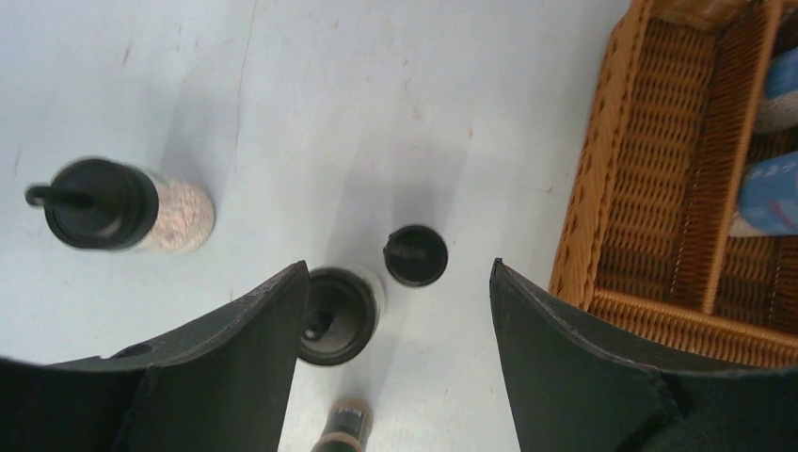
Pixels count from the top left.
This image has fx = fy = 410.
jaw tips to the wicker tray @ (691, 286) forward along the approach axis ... 8.2 cm
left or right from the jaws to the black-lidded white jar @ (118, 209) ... left
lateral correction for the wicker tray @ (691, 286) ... right
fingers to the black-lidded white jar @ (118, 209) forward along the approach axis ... 8.8 cm
